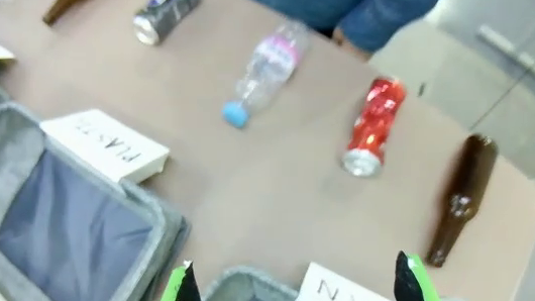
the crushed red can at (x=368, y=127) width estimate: 0.047 metres
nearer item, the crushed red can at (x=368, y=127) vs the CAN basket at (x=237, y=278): the CAN basket
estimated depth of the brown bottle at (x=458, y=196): 0.436 metres
